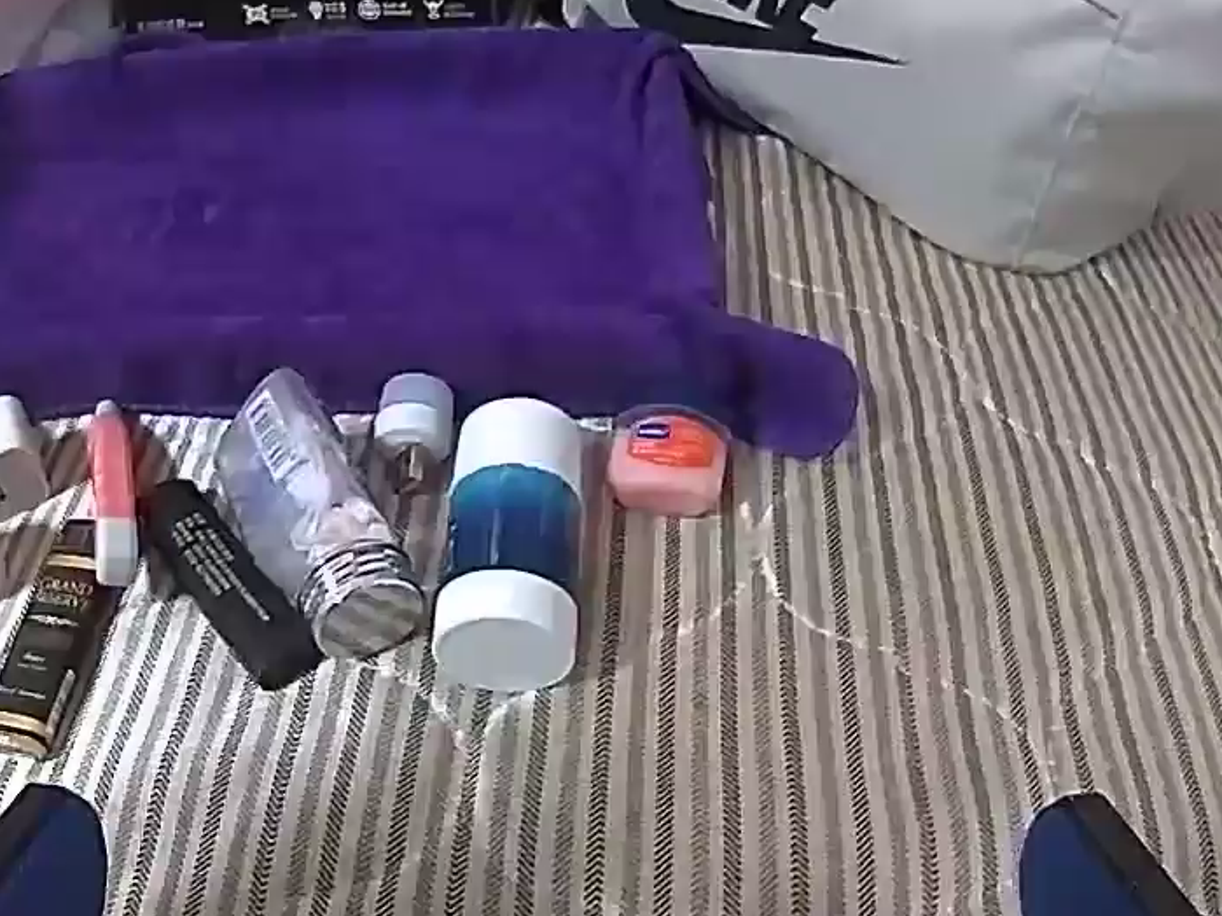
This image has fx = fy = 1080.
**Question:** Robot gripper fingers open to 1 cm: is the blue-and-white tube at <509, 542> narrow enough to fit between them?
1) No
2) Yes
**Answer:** 1

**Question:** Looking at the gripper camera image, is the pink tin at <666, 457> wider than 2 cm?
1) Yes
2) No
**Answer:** 1

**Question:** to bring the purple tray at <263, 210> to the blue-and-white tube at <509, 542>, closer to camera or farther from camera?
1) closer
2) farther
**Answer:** 1

